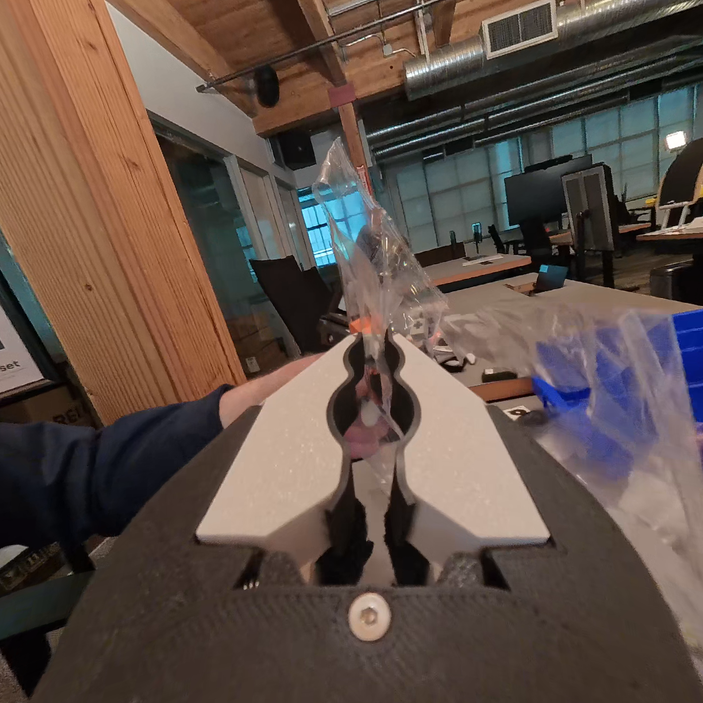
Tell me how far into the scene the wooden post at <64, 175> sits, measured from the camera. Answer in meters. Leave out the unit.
0.5
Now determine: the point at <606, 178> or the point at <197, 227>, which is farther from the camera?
point at <197, 227>
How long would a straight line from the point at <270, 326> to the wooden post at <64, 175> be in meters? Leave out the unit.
4.0
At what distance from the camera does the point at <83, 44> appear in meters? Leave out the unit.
0.5
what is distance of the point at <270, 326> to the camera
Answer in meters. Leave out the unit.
4.4
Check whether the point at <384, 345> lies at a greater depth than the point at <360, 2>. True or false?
False.
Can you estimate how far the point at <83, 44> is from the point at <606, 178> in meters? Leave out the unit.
1.4
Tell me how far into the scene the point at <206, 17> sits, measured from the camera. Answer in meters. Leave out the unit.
3.6
